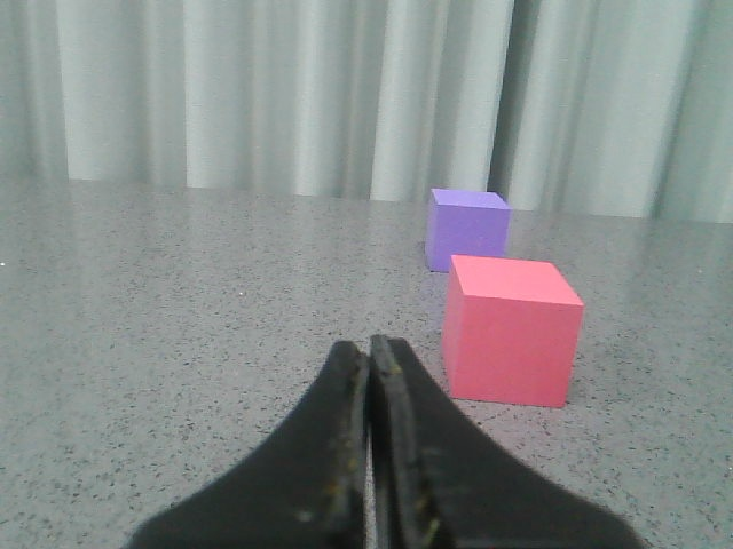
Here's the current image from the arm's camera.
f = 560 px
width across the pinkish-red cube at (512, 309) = 0.074 m
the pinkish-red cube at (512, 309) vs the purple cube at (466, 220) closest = the pinkish-red cube
